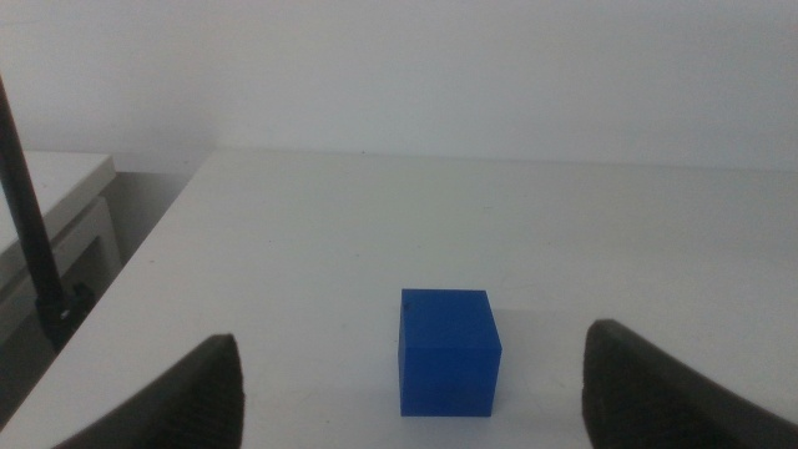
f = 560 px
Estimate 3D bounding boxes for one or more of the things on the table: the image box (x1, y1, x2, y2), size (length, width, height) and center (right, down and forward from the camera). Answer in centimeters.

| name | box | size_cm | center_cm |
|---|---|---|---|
| blue cube | [398, 289, 501, 417] | [5.1, 4.7, 5.5] | [2.6, 7.5, 31.8] |

